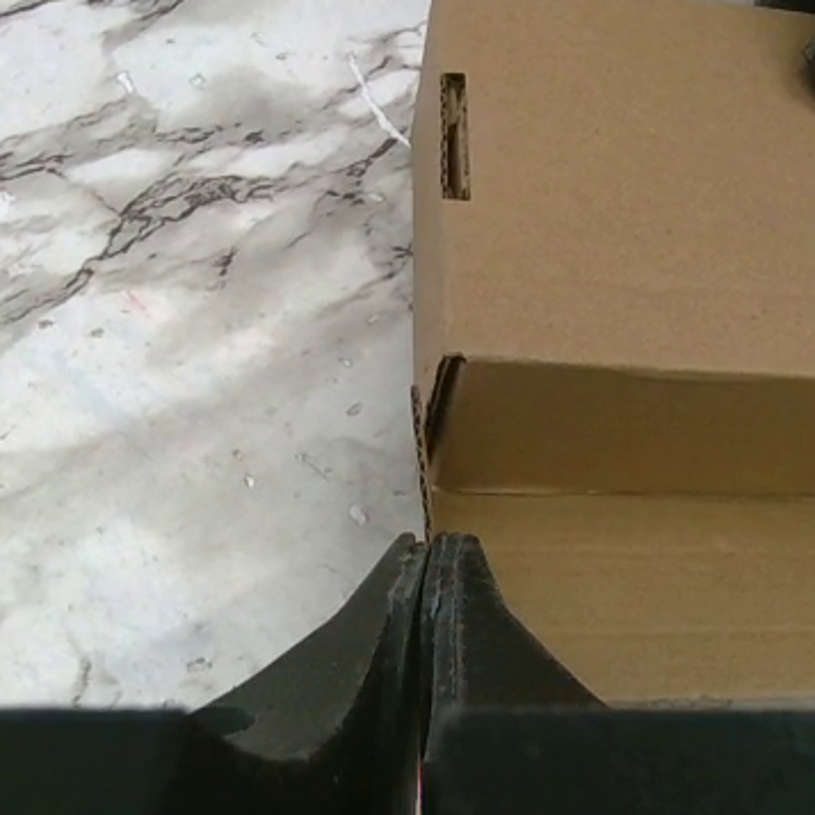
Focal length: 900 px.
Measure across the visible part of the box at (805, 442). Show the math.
Physical span ≈ 14.0 cm
Edge pixels: (805, 19), (805, 692)
Apparent span = 692 − 19 = 673 px
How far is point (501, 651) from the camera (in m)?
0.09
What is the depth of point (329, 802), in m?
0.05
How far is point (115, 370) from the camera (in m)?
0.19
